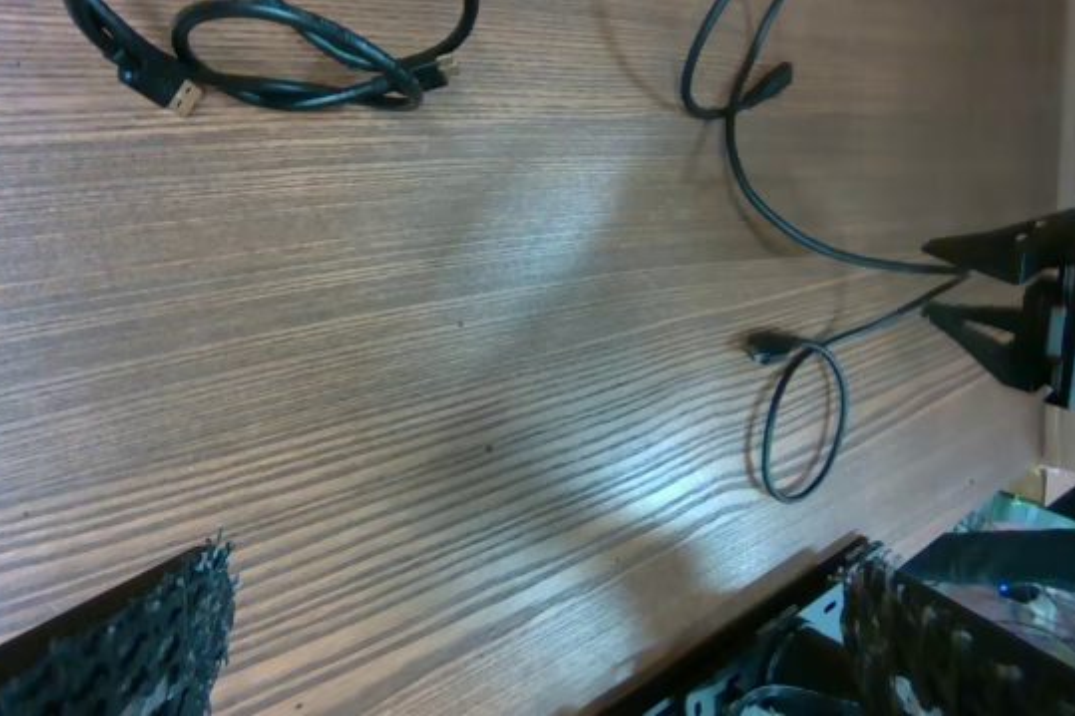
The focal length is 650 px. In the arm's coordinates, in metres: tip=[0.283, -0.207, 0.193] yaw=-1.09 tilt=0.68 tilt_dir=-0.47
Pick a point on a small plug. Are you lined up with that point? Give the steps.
Small plug: pixel (770, 344)
Spot straight below the gripper: (270, 400)
Offset right in the picture ~ 0.327 m
Offset up in the picture ~ 0.017 m
Picture right, in the arm's axes = (cos(yaw), sin(yaw)) = (cos(-1.09), sin(-1.09)) = (0.462, -0.887)
Picture up, in the arm's axes = (-sin(yaw), cos(yaw)) = (0.887, 0.462)
Move = offset right * picture right + offset up * picture up = 0.327 * (0.462, -0.887) + 0.017 * (0.887, 0.462) = (0.166, -0.282) m
Goal = tip + move = (0.283, -0.207) + (0.166, -0.282) = (0.449, -0.489) m
Length of the move = sqrt(0.166**2 + (-0.282)**2) = 0.327 m
Lined up (within 0.02 m)? 0.327 >= 0.02, so no
